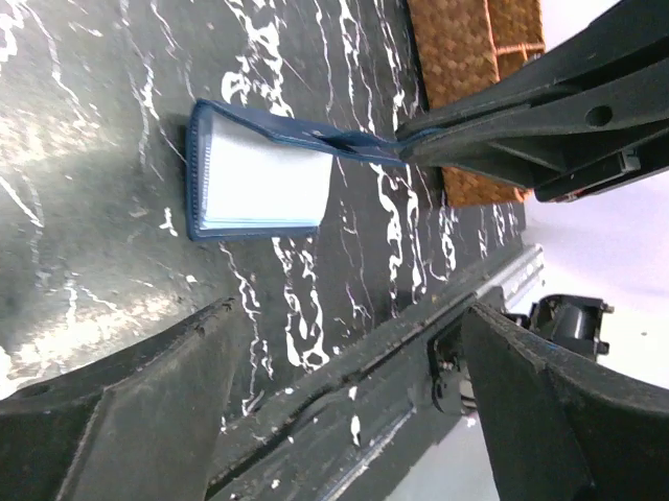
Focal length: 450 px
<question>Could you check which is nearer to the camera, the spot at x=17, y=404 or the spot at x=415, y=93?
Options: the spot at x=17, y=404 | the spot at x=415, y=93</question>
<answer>the spot at x=17, y=404</answer>
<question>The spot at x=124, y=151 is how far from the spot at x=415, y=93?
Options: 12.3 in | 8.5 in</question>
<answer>12.3 in</answer>
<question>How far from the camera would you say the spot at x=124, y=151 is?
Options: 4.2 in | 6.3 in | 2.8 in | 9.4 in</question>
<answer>9.4 in</answer>
